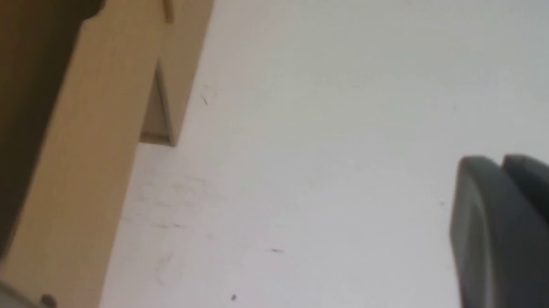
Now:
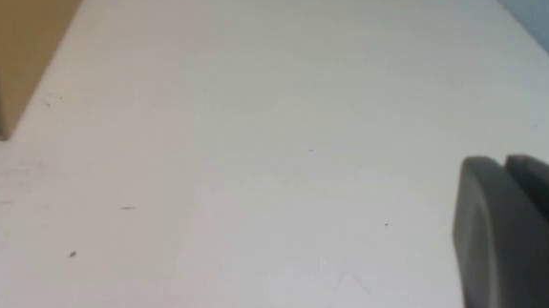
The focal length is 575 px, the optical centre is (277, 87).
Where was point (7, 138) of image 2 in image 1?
[174, 144]
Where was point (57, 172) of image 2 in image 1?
[218, 194]
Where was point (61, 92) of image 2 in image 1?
[216, 85]
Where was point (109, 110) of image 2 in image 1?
[259, 115]
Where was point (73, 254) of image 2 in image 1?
[233, 297]
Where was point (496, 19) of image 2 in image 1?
out of view
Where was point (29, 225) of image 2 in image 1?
[198, 256]
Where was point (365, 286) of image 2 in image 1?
out of view
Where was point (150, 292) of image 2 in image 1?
out of view
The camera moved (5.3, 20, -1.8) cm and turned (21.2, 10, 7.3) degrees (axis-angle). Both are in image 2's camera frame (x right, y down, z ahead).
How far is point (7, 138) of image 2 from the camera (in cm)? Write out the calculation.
Same point in image 1: (174, 144)
Lens distortion: small
With the camera's turn undone = (174, 144) rotated by (-21.2, -10, -7.3) degrees = (70, 411)
Shift in y = 411 - 138 = 273 px
Pixels from centre = 411 - 87 = 324 px
Depth = (focal length · move down - pixels from centre · move ahead) / shift = (575 · 20 - 324 · (-1.8)) / 273 = (11500 - (-583.2)) / 273 = 12083.2 / 273 = 44.3 cm
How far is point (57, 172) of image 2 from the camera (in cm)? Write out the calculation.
Same point in image 1: (218, 194)
Lens distortion: small
With the camera's turn undone = (218, 194) rotated by (-21.2, -10, -7.3) degrees = (127, 467)
Shift in y = 467 - 172 = 295 px
Pixels from centre = 467 - 87 = 380 px
Depth = (focal length · move down - pixels from centre · move ahead) / shift = (575 · 20 - 380 · (-1.8)) / 295 = (11500 - (-684)) / 295 = 12184 / 295 = 41.3 cm
